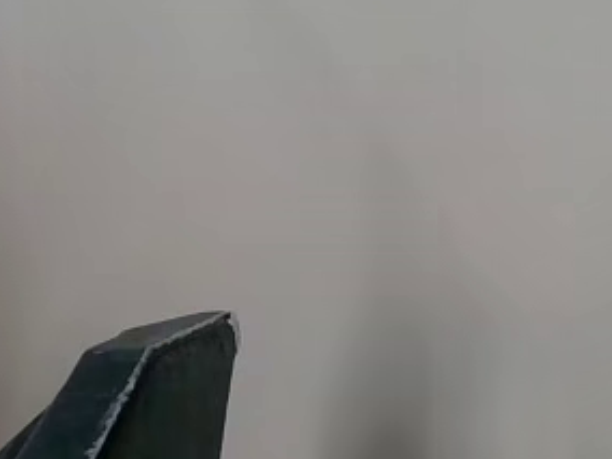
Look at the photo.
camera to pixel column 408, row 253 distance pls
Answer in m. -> 0.159 meters
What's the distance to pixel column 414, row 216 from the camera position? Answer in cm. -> 16.5 centimeters
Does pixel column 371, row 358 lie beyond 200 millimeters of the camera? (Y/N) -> N
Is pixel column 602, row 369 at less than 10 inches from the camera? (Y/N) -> Y
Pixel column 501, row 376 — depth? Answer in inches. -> 5.5 inches
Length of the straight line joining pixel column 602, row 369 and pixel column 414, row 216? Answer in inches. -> 1.9 inches
